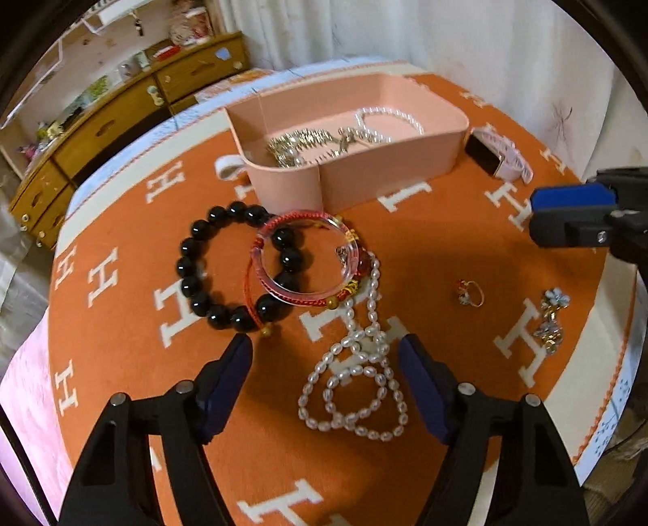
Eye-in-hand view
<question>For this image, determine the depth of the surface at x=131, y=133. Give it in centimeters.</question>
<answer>Maybe 60.9 centimeters.</answer>
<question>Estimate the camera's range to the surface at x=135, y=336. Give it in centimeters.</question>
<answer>The depth is 13.7 centimeters.</answer>
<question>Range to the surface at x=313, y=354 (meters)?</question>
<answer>Roughly 0.127 meters.</answer>
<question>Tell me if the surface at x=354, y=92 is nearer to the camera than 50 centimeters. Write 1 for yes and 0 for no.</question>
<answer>1</answer>
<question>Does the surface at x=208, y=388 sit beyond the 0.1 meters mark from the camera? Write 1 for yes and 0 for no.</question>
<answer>0</answer>
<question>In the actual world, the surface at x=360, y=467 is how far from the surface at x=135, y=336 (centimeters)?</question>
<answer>Roughly 16.7 centimeters in a straight line.</answer>
